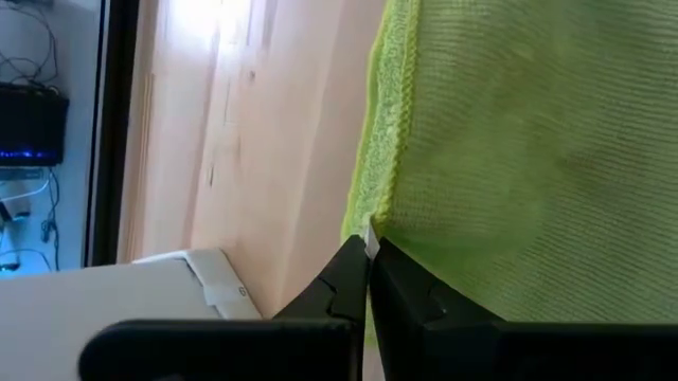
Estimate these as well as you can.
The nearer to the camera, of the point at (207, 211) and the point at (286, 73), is the point at (286, 73).
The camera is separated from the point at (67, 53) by 2051 millimetres.
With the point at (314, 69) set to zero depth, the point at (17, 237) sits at 2629 millimetres.
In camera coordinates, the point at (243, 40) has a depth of 199 millimetres.
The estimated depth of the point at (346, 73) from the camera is 159 millimetres.
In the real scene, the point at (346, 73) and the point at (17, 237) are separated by 3782 millimetres, point to point.
